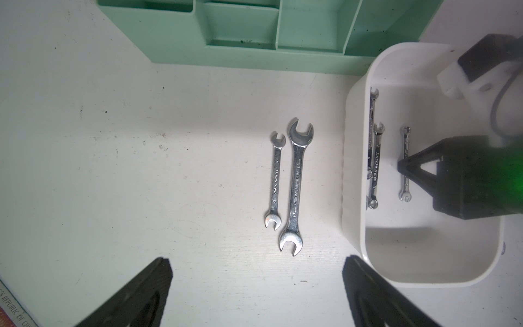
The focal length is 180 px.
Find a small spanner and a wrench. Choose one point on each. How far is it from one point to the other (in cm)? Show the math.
Small spanner: at (378, 130), depth ≈ 25.8 cm
Wrench: at (271, 217), depth ≈ 25.1 cm
Difference across the image ≈ 18.9 cm
Depth difference = 25.8 − 25.1 = 0.7 cm
Distance = √(difference across the image² + depth difference²) = √(18.9² + 0.7²) = 18.9 cm
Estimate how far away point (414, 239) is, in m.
0.261
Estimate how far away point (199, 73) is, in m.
0.246
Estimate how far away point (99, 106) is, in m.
0.240
